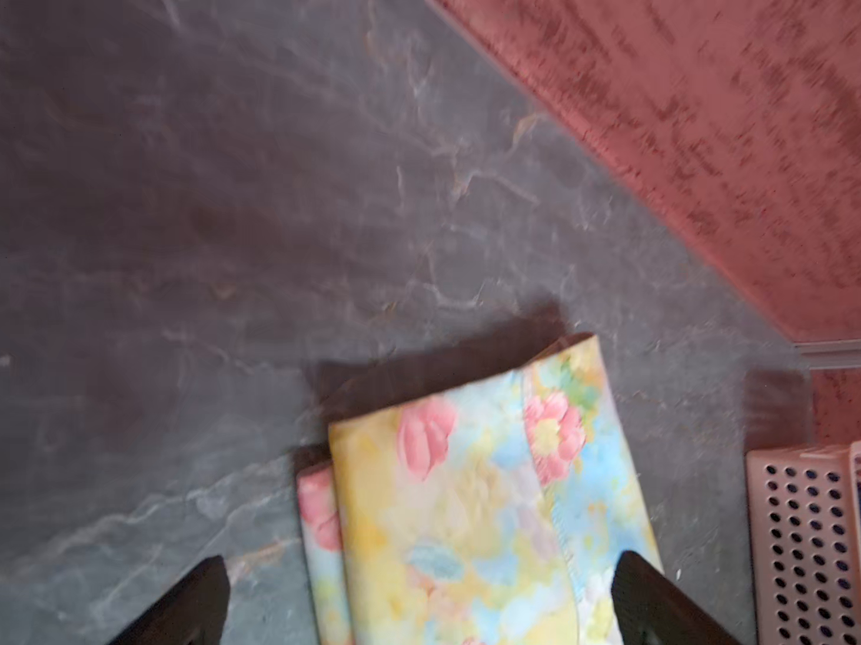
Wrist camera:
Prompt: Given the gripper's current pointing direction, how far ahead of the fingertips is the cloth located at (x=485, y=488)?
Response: 74 mm

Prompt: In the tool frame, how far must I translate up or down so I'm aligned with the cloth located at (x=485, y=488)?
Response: down by 48 mm

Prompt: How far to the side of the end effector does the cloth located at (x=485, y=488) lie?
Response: right by 30 mm

